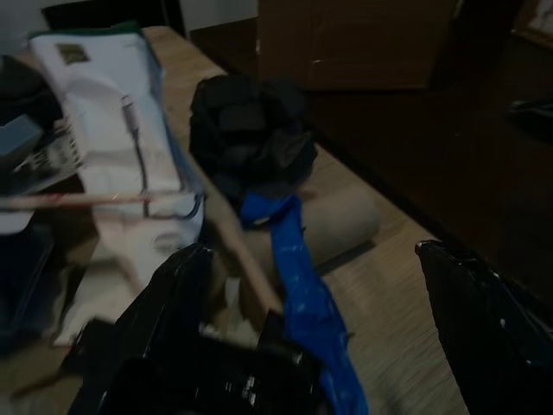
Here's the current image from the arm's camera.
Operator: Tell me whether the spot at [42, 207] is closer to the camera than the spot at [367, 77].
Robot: Yep.
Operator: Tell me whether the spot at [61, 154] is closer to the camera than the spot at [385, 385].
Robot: Nope.
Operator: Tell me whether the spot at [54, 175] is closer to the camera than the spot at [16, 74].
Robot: Yep.
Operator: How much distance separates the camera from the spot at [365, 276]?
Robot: Around 8.7 in.
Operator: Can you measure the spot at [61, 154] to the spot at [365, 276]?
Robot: Around 8.3 in.
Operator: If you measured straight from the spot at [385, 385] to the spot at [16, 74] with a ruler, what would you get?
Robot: Around 12.0 in.
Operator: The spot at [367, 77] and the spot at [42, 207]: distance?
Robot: Around 14.2 in.
